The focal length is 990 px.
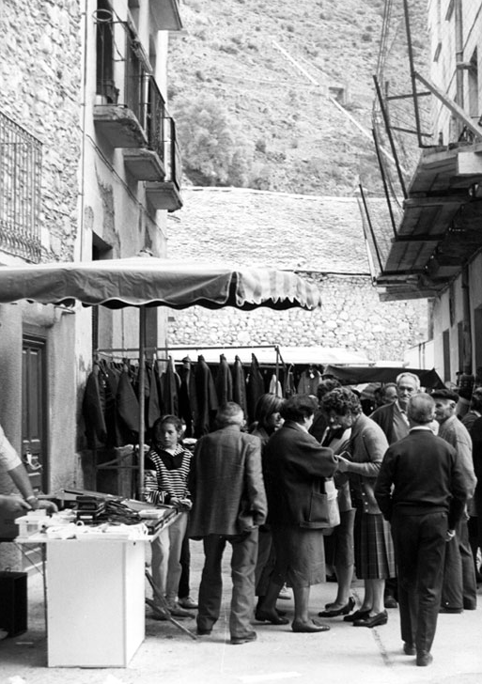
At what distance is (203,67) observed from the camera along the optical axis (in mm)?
71299

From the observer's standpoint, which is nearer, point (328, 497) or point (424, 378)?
point (328, 497)

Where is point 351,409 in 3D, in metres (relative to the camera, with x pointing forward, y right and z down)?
(8.02, 0.90, 0.54)

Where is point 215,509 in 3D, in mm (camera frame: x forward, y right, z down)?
(7187, -184, 1217)

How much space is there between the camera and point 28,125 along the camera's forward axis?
10.2 m

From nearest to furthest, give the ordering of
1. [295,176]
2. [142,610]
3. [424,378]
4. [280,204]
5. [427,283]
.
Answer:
[142,610] < [424,378] < [427,283] < [280,204] < [295,176]

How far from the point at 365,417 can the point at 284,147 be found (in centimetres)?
5707

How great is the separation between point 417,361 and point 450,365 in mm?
7880

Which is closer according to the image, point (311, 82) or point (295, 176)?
point (295, 176)

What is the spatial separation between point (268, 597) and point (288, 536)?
788 millimetres

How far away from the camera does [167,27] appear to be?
777 inches

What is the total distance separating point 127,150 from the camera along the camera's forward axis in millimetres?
14656

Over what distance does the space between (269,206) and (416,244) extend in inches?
947

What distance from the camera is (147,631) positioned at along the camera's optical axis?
24.8ft

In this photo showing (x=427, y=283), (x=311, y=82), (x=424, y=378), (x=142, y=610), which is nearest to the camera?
(x=142, y=610)

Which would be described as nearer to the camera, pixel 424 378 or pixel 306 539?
pixel 306 539

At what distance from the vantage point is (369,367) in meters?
18.4

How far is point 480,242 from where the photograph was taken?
17.3 metres

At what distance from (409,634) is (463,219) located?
1032 centimetres

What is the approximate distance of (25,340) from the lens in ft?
32.5

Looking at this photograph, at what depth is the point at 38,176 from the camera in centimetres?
1027

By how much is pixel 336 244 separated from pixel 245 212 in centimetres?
422

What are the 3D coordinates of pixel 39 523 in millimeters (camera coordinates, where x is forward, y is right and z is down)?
(6693, -1358, 1228)
